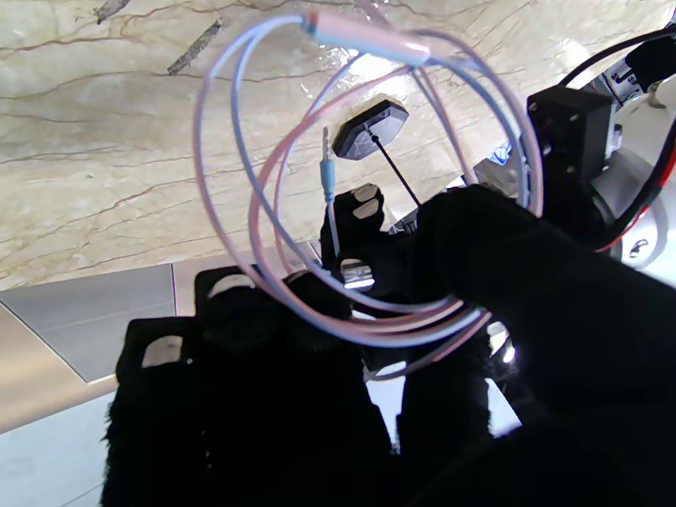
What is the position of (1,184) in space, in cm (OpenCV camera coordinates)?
(-23.2, -4.7, 25.8)

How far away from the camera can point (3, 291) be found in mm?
375

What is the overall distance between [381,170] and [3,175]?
46.1cm

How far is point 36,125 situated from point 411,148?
47.3cm

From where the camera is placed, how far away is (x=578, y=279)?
0.06 metres

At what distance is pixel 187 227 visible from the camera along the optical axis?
447mm

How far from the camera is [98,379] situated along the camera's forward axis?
0.43 m

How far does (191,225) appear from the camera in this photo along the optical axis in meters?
0.45

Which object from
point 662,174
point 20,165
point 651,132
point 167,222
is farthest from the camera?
point 167,222

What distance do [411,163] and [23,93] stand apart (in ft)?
1.73

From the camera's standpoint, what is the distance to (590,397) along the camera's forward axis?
56 millimetres

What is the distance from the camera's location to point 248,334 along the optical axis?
0.09 m

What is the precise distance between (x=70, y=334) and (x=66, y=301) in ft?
0.13

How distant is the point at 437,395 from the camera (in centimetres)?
10.6

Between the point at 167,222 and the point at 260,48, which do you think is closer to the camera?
the point at 260,48

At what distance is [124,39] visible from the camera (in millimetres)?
214

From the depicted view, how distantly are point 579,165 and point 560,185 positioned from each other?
1.6 centimetres

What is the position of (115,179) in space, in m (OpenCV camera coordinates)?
(-0.183, -0.061, 0.313)

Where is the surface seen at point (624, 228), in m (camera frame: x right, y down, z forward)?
(0.143, -0.013, 0.194)

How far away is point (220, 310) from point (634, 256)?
222mm

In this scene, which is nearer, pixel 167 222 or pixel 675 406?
pixel 675 406

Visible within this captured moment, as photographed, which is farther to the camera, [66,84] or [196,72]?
[196,72]

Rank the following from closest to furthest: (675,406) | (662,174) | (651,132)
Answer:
(675,406)
(662,174)
(651,132)
